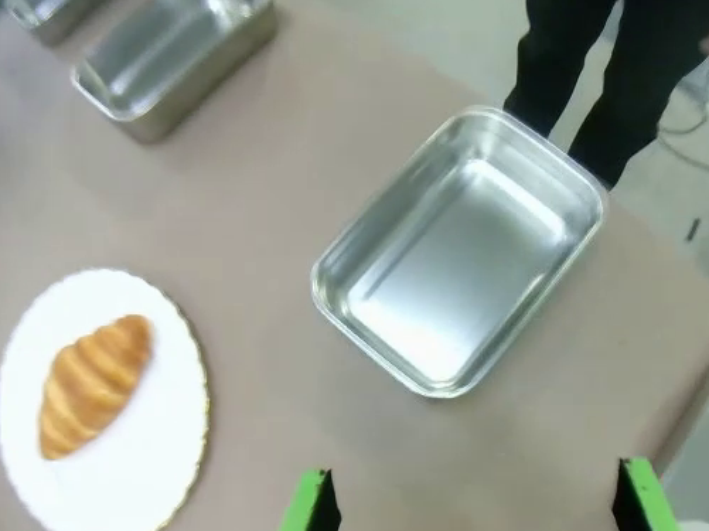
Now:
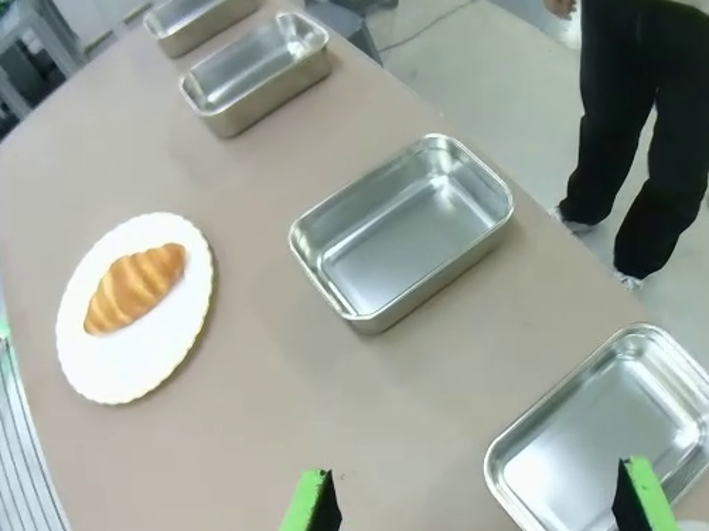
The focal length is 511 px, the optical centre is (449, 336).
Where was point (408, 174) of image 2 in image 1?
[435, 169]
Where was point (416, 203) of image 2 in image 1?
[449, 201]
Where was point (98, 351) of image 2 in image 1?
[71, 480]
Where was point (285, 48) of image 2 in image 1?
[205, 7]
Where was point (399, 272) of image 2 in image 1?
[455, 302]
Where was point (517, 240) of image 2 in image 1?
hidden
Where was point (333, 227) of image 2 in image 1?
[352, 256]
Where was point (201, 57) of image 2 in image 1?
[93, 38]
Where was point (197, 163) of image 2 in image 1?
[121, 186]
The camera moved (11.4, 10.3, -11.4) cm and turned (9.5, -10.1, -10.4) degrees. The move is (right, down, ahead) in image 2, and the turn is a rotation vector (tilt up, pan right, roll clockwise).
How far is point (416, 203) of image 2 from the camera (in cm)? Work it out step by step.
In image 1: (449, 201)
Lens distortion: small
Without the rotation = (449, 201) rotated by (-9.5, 10.1, 10.4) degrees = (555, 297)
Disparity in x = 555 - 416 = 139 px
Pixels from centre = 555 - 449 = 106 px
Depth = (focal length · move right - pixels from centre · move ahead) / disparity = (511 · 11.4 - 106 · (-11.4)) / 139 = (5825.4 - (-1208.4)) / 139 = 7033.8 / 139 = 50.6 cm
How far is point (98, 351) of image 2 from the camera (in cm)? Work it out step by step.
In image 1: (71, 480)
Lens distortion: too large to triangulate
Depth ≈ 46.4 cm
